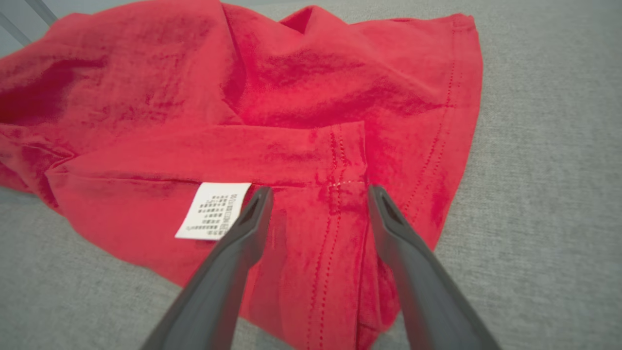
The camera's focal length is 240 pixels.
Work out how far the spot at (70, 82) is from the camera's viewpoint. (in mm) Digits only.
150

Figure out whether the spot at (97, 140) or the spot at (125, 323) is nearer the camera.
spot at (125, 323)

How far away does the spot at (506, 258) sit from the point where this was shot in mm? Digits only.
97

